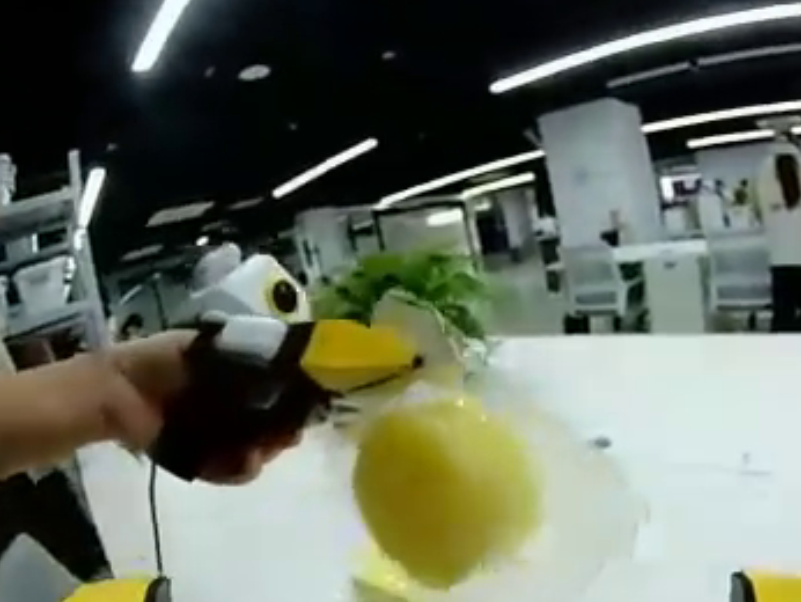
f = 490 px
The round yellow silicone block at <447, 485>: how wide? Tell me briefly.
Looks like 67 mm.
